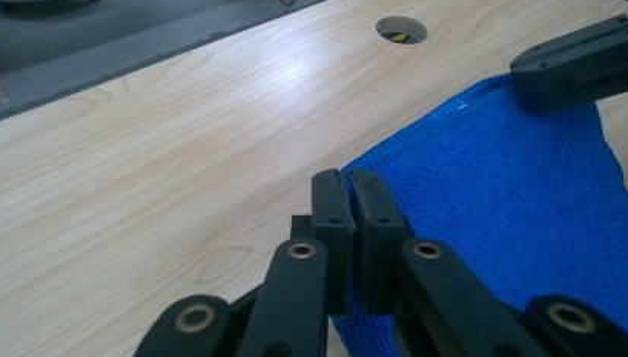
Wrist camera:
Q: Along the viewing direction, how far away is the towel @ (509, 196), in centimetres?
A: 14 cm.
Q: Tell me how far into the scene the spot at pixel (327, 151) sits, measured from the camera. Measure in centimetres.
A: 23 cm.
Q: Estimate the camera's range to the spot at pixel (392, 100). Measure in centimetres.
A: 26 cm.
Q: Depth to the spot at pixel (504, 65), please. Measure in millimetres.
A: 290 mm.
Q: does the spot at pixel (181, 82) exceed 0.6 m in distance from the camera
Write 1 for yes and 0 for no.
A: 0
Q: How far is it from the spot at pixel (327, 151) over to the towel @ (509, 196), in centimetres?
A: 11 cm.
